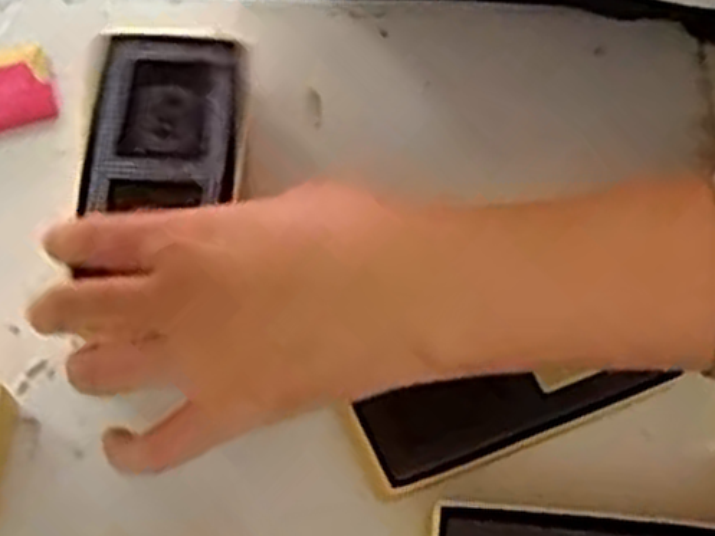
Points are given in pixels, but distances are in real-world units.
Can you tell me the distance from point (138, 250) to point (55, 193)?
0.103 meters

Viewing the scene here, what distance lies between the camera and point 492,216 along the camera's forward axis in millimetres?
315

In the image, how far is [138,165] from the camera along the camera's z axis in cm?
40.4

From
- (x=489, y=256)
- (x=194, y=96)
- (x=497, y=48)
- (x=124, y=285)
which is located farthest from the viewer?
(x=497, y=48)

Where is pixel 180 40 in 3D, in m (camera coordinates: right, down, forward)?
(-0.068, -0.087, 0.423)

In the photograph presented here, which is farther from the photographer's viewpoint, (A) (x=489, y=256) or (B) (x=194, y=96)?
(B) (x=194, y=96)

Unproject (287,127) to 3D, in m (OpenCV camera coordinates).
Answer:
(-0.029, -0.057, 0.449)

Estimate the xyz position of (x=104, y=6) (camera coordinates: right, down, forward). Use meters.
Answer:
(-0.106, -0.109, 0.463)

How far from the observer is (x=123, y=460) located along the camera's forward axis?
344 mm

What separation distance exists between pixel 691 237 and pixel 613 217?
2.1 centimetres

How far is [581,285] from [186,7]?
239 millimetres

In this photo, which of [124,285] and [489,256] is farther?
[124,285]

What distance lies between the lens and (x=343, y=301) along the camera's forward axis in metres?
0.321

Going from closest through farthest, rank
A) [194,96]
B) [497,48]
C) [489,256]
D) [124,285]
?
[489,256] < [124,285] < [194,96] < [497,48]

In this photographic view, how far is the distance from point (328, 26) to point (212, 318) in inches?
7.27

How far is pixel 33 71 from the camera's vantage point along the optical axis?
440 millimetres

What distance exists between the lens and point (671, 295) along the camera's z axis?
289 mm

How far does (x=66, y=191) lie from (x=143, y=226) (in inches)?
3.93

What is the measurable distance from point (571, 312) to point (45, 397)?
20.0cm

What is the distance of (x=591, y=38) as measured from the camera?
47.6cm

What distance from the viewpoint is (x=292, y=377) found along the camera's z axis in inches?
12.73

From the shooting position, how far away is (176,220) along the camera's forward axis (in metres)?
0.341
